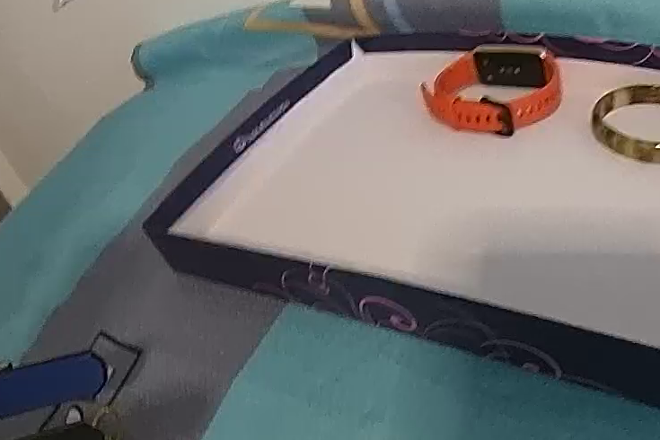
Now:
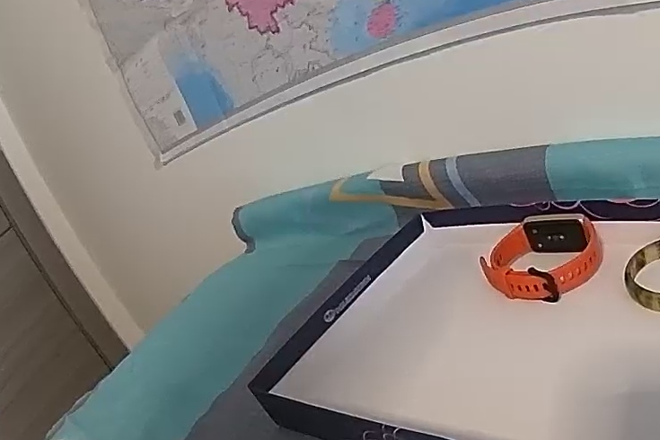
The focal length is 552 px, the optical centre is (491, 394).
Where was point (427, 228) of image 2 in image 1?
[358, 53]
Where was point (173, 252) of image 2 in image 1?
[66, 101]
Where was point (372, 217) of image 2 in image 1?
[288, 48]
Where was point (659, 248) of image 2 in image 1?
[631, 94]
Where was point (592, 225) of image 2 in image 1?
[554, 62]
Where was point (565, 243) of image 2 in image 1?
[520, 78]
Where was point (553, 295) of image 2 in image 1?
[507, 130]
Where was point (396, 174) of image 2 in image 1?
[323, 1]
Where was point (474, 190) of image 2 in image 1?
[412, 20]
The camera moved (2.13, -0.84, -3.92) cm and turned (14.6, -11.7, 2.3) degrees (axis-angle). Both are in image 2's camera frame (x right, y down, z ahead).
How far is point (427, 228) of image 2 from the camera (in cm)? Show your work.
In image 1: (358, 53)
Lens distortion: too large to triangulate
Depth ~ 39.0 cm
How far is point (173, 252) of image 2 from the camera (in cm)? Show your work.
In image 1: (66, 101)
Lens distortion: too large to triangulate
Depth ~ 84.9 cm
